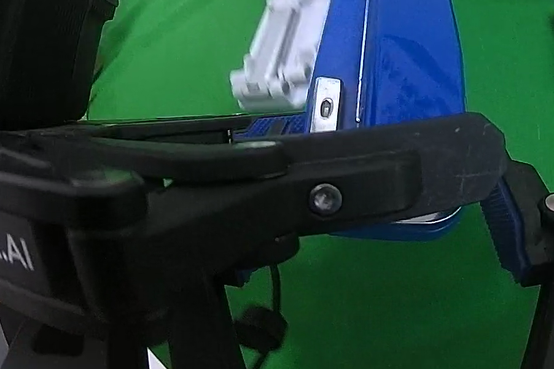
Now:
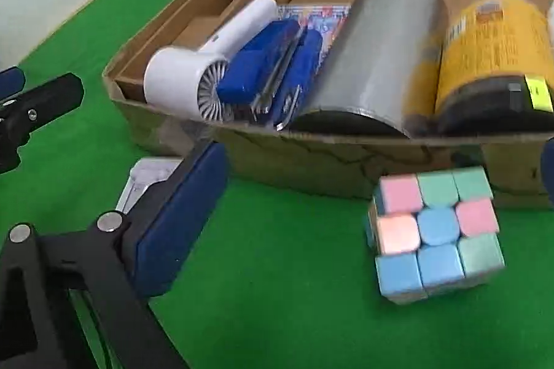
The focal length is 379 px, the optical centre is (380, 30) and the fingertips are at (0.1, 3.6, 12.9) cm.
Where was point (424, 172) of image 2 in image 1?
out of view
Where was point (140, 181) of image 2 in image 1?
[280, 8]
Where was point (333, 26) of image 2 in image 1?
out of view
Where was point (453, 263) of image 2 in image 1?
out of view
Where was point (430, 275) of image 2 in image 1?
out of view
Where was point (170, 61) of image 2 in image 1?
out of view
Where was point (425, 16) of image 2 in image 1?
out of view
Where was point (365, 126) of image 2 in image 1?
out of view
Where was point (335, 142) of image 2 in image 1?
out of view
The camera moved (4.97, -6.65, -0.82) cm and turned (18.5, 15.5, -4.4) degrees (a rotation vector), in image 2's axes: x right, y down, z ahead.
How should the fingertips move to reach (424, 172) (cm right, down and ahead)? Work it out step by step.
In image 1: out of view, so can't triangulate
Depth ≈ 21.0 cm
Right of the camera ≈ 2.6 cm
Down from the camera ≈ 8.3 cm
Offset = (right, down, depth) − fingertips = (2.6, 8.3, 21.0) − (0.1, 3.6, 12.9) = (2.5, 4.7, 8.1) cm
Between the fingers? no
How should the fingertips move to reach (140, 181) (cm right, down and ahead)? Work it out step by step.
In image 1: (280, 8)
Lens distortion: too large to triangulate
Depth ≈ 26.2 cm
Right of the camera ≈ -21.0 cm
Down from the camera ≈ 13.1 cm
Offset = (right, down, depth) − fingertips = (-21.0, 13.1, 26.2) − (0.1, 3.6, 12.9) = (-21.1, 9.5, 13.3) cm
Between the fingers? no
